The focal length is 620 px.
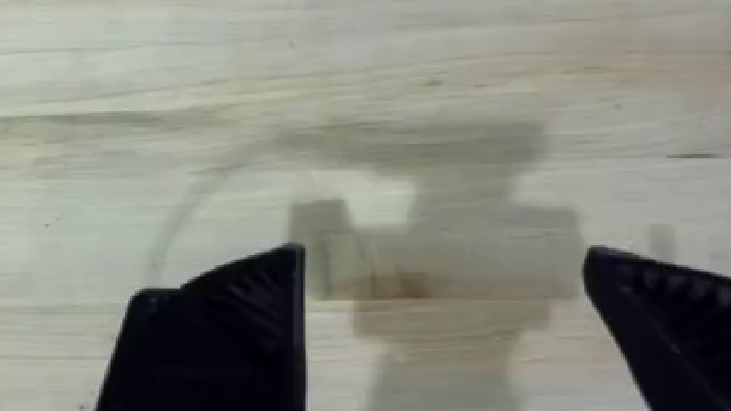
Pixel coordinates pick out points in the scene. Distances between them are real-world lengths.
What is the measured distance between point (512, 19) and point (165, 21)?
0.24m

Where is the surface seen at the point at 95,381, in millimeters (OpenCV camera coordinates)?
(-196, 127, 431)

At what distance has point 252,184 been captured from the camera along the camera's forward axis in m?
0.44

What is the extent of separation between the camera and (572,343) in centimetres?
43.3

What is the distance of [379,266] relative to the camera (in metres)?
0.43

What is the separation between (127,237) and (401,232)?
195 mm

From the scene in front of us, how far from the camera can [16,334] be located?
0.43m

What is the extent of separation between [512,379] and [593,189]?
0.14 meters

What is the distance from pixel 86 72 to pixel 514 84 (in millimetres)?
302

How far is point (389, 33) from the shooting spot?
1.443ft

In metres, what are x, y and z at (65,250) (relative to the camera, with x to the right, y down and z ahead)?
(-0.217, 0.033, 0.433)

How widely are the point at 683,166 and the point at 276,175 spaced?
273mm

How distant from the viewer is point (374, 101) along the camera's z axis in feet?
1.44

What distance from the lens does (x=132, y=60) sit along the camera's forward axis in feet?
1.44

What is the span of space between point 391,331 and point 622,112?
21.4 cm

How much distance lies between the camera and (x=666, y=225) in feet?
1.43

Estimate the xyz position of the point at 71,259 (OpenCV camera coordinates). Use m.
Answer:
(-0.213, 0.039, 0.433)

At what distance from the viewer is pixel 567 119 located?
1.437ft
